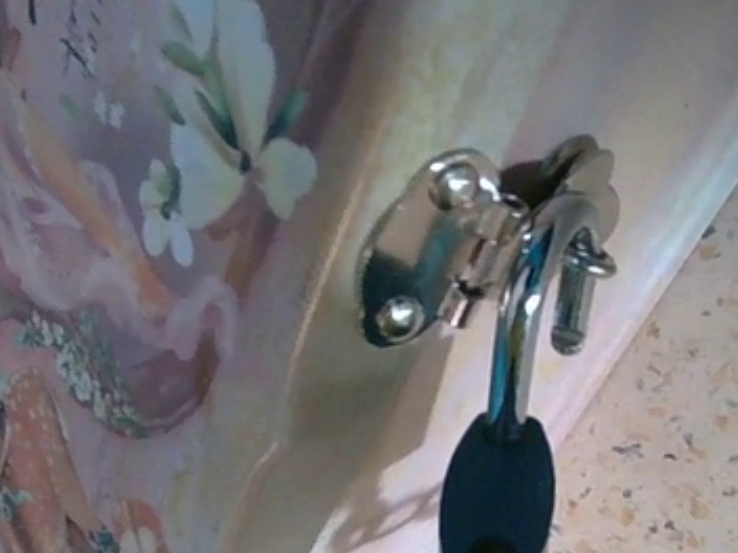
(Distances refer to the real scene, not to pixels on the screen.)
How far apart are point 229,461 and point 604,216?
0.052 meters

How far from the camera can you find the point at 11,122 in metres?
0.125

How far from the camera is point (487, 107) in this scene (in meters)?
0.071

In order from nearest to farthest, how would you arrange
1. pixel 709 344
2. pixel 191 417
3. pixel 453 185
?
1. pixel 453 185
2. pixel 191 417
3. pixel 709 344

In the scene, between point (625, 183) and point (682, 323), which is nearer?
point (625, 183)

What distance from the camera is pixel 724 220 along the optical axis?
134mm

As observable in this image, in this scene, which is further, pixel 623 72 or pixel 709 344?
pixel 709 344

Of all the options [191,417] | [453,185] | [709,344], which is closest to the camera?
[453,185]

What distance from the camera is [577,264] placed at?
0.084 m

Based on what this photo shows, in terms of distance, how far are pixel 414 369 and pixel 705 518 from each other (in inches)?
3.20

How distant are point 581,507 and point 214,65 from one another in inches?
4.75

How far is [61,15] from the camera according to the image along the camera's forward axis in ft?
0.354

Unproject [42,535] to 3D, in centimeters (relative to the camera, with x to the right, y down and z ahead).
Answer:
(-5.2, 4.2, 13.5)

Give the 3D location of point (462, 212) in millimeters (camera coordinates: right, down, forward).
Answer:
(9, -6, 75)

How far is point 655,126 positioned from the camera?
9.4 centimetres

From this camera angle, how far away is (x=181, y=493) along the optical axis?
99 millimetres

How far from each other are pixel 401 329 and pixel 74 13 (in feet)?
0.188

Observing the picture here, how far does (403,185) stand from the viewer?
0.072 m

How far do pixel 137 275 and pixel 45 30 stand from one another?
0.114 ft

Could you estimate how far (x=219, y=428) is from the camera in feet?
0.299

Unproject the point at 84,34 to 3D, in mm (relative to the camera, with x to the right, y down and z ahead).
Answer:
(-33, -28, 104)

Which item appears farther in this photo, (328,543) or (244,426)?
(328,543)
